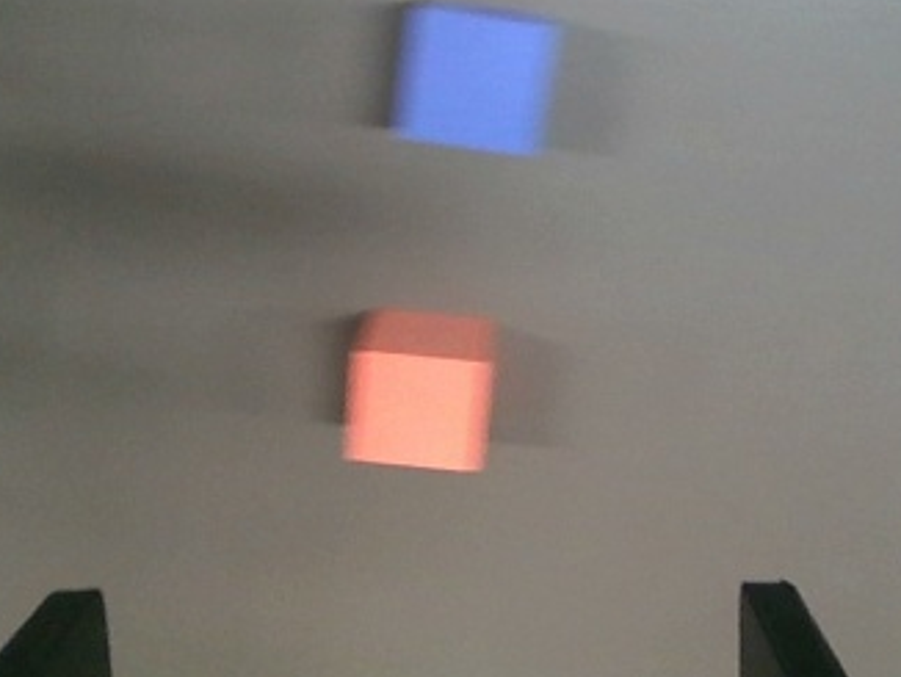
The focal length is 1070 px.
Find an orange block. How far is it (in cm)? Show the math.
Pixel: (418, 363)
Endpoints: (413, 464), (426, 313)
Apparent size = sqrt((426 - 413)^2 + (464 - 313)^2) = 152 px
Physical size ≈ 7.9 cm
Depth = focal length * physical size / apparent size = 1070 * 7.9 / 152 = 55.6 cm
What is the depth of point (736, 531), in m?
0.611
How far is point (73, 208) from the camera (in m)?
0.569
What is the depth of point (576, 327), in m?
0.578
